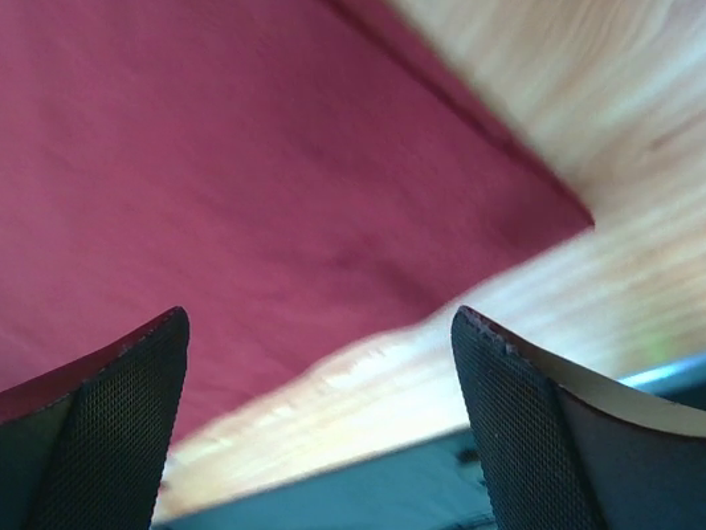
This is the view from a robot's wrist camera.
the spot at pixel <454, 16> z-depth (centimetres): 12
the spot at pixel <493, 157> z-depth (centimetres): 14
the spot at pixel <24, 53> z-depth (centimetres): 17
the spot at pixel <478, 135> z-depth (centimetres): 14
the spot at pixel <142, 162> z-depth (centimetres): 19
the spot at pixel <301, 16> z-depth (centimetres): 13
